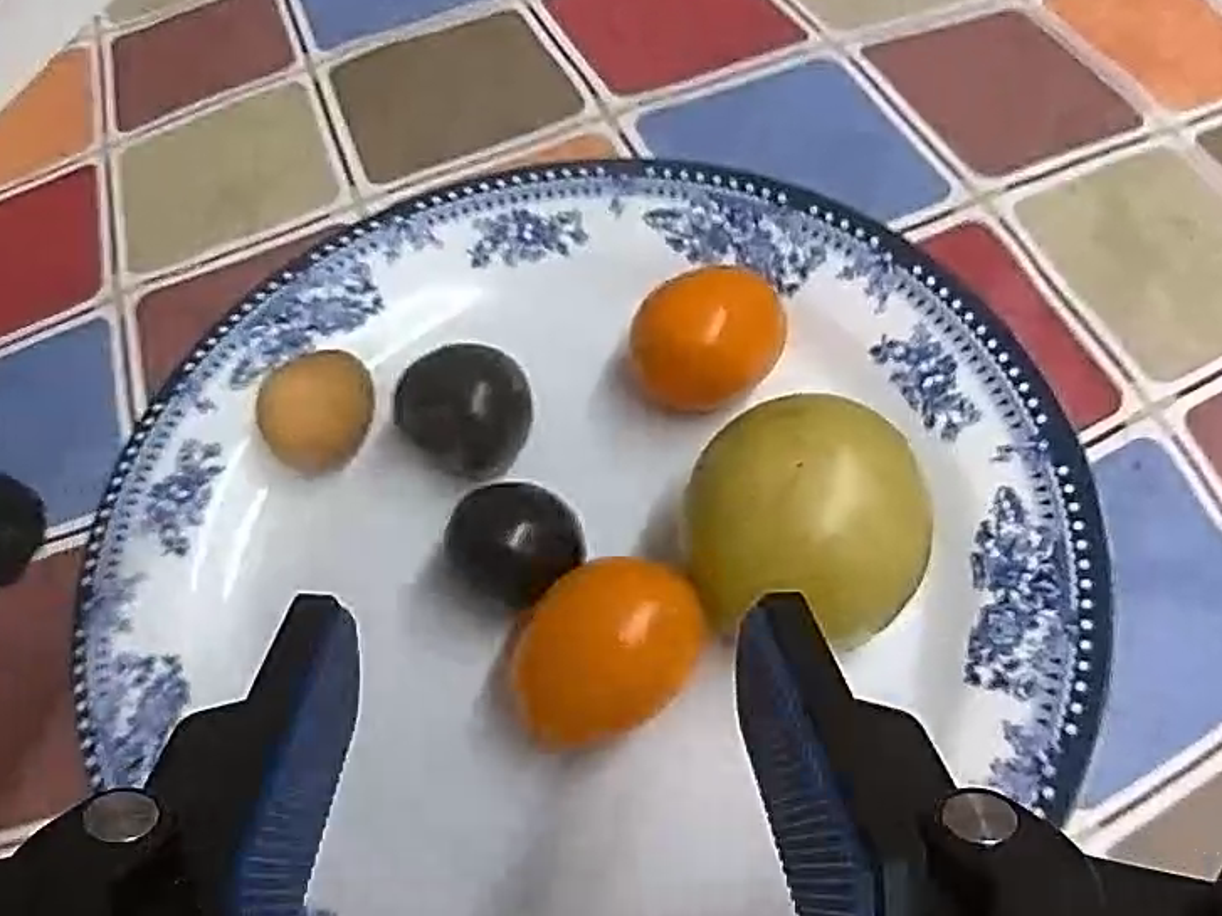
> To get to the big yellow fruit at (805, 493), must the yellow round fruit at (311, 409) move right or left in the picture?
Right
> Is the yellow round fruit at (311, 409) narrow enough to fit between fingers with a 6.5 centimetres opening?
Yes
